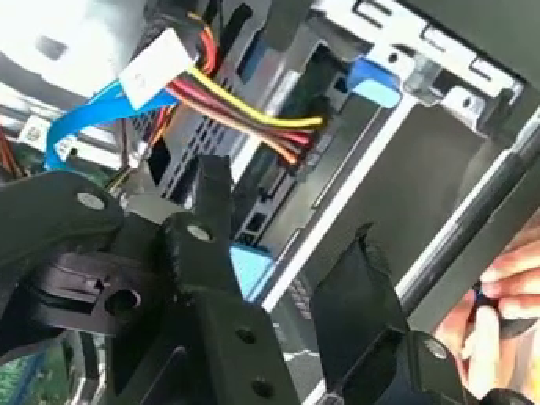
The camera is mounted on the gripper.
The spot at x=29, y=251 — depth? Report lengths in centimetres.
I'd say 9 cm.
If I drew a straight line from the spot at x=29, y=251 to the spot at x=357, y=258, how long would it be? Report lengths in centimetres.
Around 8 cm, point to point.
Which is the more faraway one, the spot at x=316, y=272 or the spot at x=30, y=255?
I'd go with the spot at x=316, y=272.
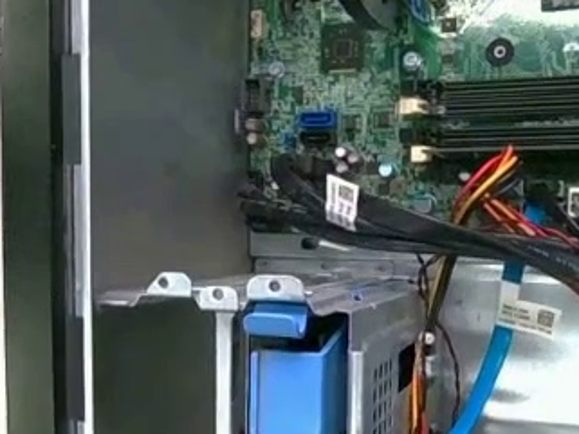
The spot at x=347, y=35 — depth? Report lengths in centimetres.
I'd say 34 cm.
If I drew a straight line from the spot at x=266, y=393 to the spot at x=150, y=416, how long would it be? Report lengths in centimetres.
Around 9 cm, point to point.
Which is the more faraway one, the spot at x=569, y=276 or the spot at x=437, y=119?
I'd go with the spot at x=437, y=119.
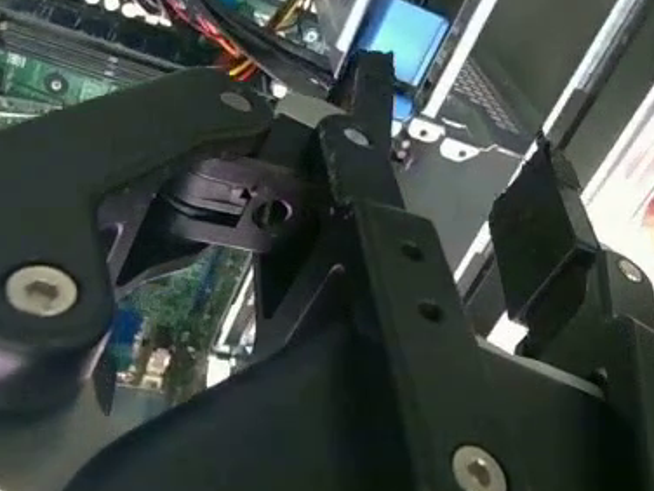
The spot at x=595, y=129 — depth? Report lengths in centimetres.
I'd say 24 cm.
If I drew a straight line from the spot at x=383, y=307 to the spot at x=317, y=368, how long would it be? Report lengths in centimetres.
Around 1 cm, point to point.
